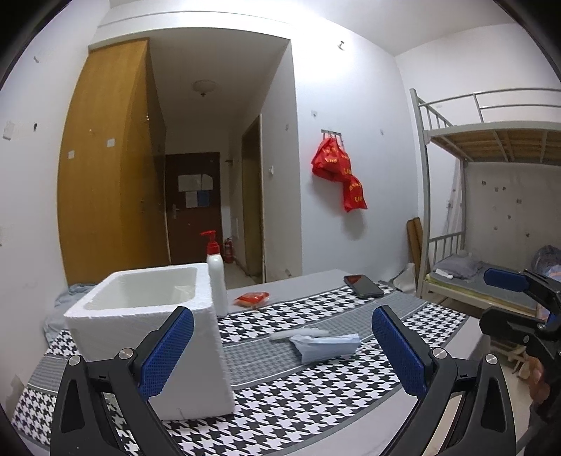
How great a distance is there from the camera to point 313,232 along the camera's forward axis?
1.614 meters

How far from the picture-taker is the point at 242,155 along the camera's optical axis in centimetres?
283.2

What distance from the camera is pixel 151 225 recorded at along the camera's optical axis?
7.239ft

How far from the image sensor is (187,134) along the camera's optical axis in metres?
3.356

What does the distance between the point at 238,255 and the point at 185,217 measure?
1.230 metres

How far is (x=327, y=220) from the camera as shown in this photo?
5.416 feet

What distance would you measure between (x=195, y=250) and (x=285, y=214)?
101.36 inches

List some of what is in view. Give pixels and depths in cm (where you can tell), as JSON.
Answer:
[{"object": "white foam box", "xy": [147, 316], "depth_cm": 15.9}, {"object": "bunk bed", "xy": [491, 285]}, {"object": "light-blue face mask", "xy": [326, 347], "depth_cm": 30.1}, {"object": "white pump bottle", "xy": [217, 277], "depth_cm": 45.9}, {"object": "phone", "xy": [363, 286], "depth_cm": 59.3}]

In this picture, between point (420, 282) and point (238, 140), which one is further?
point (238, 140)

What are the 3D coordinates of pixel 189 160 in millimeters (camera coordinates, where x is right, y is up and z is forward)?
(-1678, 1521, 3472)

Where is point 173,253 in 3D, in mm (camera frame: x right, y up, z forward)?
(-1990, -164, 3592)

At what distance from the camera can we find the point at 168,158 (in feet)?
10.832

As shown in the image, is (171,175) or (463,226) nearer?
(463,226)

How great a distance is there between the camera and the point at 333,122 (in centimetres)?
155.3

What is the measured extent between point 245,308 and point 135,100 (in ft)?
5.906

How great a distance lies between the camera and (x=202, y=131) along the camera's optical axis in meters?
3.451

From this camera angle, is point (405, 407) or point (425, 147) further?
point (425, 147)

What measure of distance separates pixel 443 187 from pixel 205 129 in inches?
154.45
